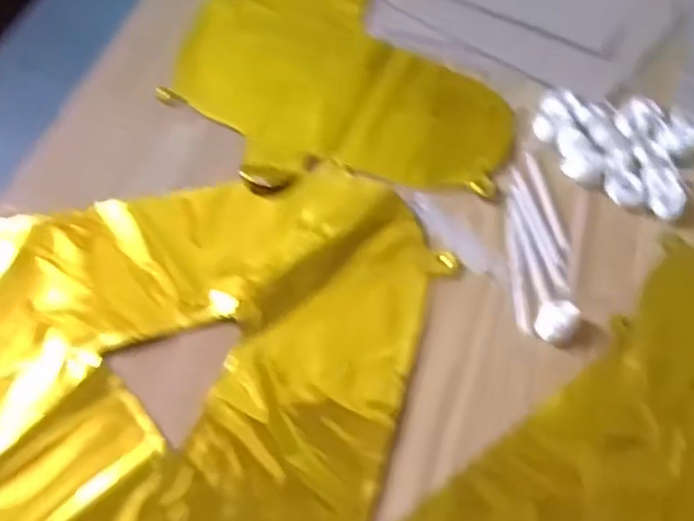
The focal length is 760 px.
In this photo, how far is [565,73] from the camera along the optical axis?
1.803 ft

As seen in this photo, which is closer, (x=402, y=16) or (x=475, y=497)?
(x=475, y=497)

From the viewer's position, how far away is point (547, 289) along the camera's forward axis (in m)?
0.442

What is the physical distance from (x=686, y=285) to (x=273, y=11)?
14.24 inches

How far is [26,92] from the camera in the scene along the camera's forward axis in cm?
58.5

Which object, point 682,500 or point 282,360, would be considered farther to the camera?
point 282,360

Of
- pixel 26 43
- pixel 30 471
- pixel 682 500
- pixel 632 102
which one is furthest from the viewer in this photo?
pixel 26 43

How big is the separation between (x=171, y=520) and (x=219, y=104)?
0.913 ft

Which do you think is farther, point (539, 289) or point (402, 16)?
point (402, 16)

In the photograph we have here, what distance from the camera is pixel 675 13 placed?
1.914 ft

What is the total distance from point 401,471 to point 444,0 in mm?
397

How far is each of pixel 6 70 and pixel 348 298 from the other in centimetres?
33.0

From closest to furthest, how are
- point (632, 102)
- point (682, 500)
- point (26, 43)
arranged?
point (682, 500) → point (632, 102) → point (26, 43)

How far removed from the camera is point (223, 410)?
0.411 meters

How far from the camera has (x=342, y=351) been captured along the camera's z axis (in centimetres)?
42.4

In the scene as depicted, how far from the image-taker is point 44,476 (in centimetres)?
40.0

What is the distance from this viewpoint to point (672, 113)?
514 millimetres

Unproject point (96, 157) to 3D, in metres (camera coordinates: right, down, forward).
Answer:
(-0.168, -0.070, 0.526)

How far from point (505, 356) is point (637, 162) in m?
0.168

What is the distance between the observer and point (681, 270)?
1.459ft

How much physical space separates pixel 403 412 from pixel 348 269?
95 millimetres

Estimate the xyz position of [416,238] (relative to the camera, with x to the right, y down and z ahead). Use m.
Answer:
(0.043, -0.014, 0.470)

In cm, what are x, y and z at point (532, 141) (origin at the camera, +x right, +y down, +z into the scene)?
(12.7, -8.1, 50.9)
